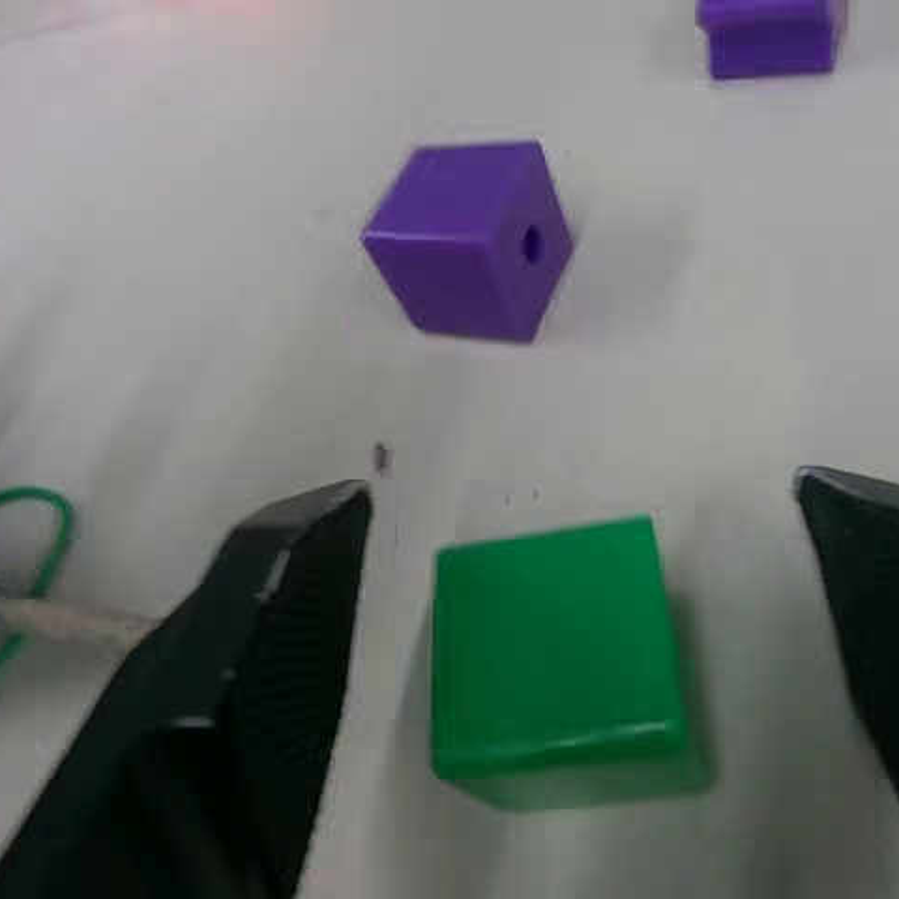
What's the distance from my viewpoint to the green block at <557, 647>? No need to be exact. 0.09 m.
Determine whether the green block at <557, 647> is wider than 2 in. Nope.
